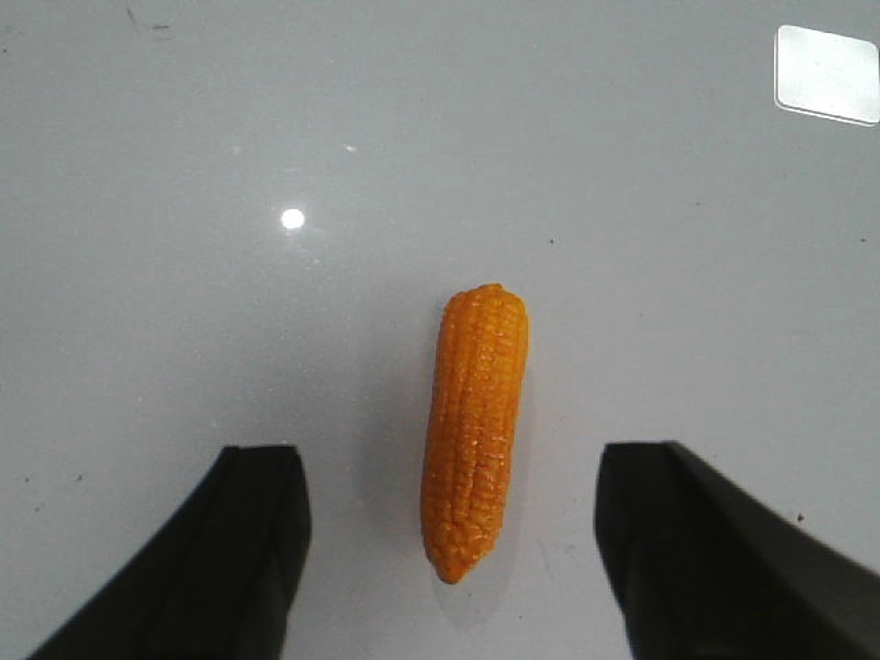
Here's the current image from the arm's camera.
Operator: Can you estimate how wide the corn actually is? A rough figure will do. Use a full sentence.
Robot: The corn measures 38 mm across.
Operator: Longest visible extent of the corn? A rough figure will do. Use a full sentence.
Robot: Judging from the image, the corn is about 135 mm long.
